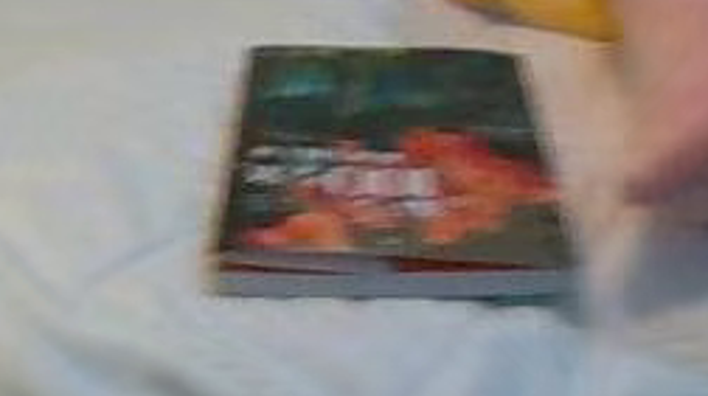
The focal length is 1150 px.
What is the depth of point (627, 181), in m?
0.434
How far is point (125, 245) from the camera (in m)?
0.443
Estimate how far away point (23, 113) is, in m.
0.534
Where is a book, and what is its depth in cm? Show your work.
Location: (391, 175)
Edges: (228, 171), (552, 171)
Size in pixels = 552 − 228 = 324 px
Real size ≈ 13.9 cm
Depth = focal length × real size ÷ size in pixels = 1150 × 13.9 ÷ 324 = 49.3 cm
